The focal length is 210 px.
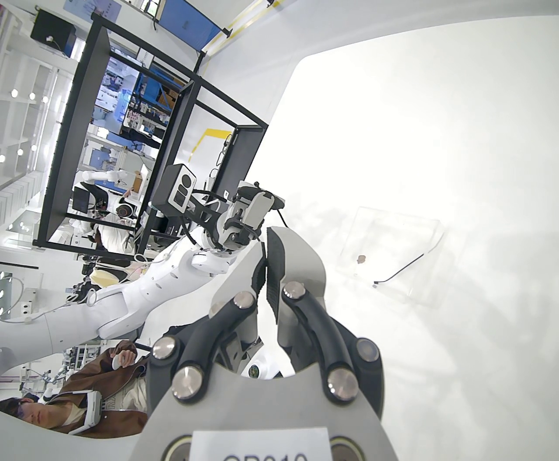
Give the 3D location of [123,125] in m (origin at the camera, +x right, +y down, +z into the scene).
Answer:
(-2.690, -1.796, 3.598)

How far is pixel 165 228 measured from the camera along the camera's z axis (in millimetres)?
2128

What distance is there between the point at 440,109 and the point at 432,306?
251 millimetres

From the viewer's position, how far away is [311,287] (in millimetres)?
89

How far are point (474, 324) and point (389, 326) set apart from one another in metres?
0.086

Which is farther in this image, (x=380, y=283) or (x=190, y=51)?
(x=190, y=51)

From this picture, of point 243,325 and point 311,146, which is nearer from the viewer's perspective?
point 243,325

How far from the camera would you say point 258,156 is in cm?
57.0

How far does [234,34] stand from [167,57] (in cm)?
371.0

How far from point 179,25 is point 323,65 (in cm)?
478.4

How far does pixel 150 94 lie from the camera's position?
350.8 centimetres

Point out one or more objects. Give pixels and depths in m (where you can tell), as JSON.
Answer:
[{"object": "thin black strip", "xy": [408, 266], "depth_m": 0.252}, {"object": "clear sheet", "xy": [393, 236]}]

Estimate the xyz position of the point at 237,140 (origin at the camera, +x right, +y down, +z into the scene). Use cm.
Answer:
(-21.8, -50.2, 122.1)

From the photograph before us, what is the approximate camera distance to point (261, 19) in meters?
2.654

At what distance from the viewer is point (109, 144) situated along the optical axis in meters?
3.634

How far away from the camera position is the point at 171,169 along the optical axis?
27.5 cm

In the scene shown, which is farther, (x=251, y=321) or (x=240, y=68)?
(x=240, y=68)

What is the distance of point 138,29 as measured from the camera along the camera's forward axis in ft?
11.692
